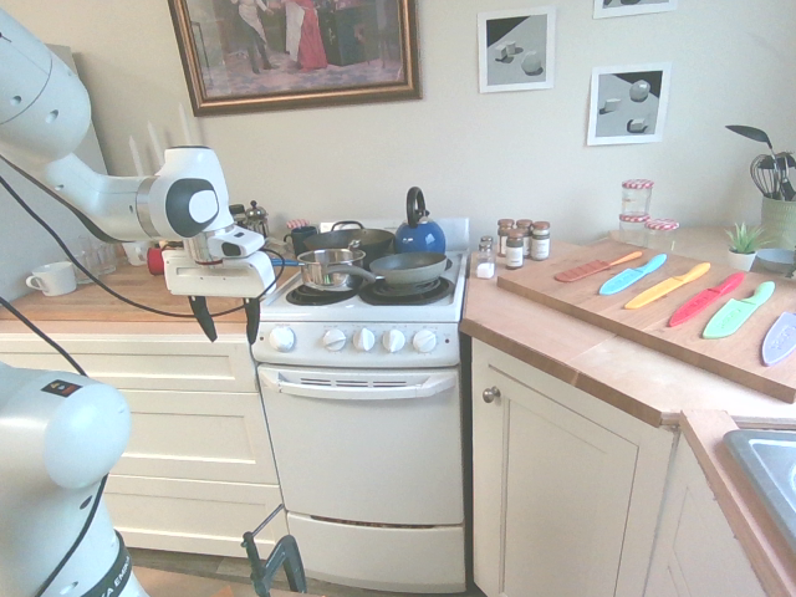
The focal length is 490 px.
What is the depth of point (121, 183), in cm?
70.1
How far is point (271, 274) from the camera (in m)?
0.848
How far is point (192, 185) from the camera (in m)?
0.704
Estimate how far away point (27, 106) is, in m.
0.459
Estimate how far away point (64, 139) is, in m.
0.507
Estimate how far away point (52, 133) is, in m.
0.494
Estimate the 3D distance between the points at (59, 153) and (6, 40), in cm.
11.7
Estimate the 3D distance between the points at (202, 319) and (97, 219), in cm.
26.3
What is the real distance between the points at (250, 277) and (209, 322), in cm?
15.3
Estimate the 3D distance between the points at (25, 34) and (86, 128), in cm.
9.8
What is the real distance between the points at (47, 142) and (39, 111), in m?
0.036
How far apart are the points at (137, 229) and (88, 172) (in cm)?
9.6
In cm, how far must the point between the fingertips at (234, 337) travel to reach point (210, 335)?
4.4
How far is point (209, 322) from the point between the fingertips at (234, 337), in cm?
5.3
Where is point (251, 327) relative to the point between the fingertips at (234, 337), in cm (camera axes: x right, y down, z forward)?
4.4, -2.1, -3.6
